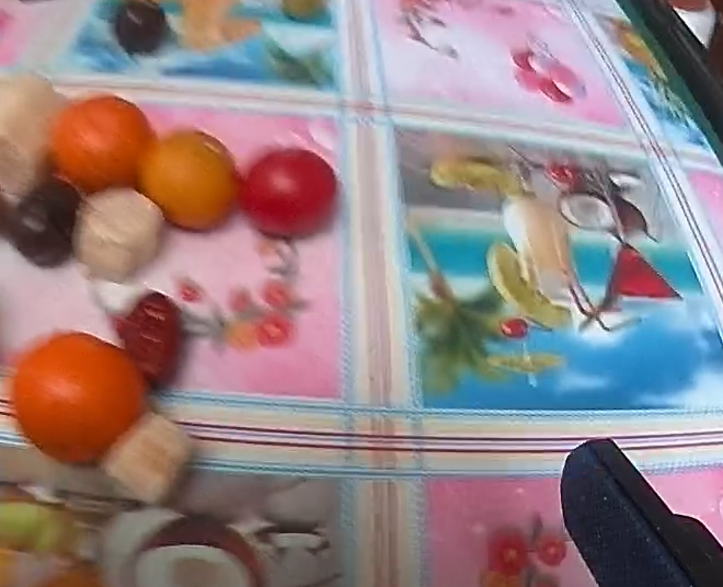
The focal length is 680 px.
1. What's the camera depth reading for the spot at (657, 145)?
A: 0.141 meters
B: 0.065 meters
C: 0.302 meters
C
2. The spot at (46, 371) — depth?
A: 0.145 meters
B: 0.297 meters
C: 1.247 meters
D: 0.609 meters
A
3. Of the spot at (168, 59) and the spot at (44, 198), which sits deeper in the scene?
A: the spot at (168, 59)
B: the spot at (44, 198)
A
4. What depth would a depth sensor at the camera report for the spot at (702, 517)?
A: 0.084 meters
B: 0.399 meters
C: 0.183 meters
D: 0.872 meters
C
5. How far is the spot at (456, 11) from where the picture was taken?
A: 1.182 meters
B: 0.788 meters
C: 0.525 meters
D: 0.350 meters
D
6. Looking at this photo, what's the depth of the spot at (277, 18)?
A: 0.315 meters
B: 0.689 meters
A
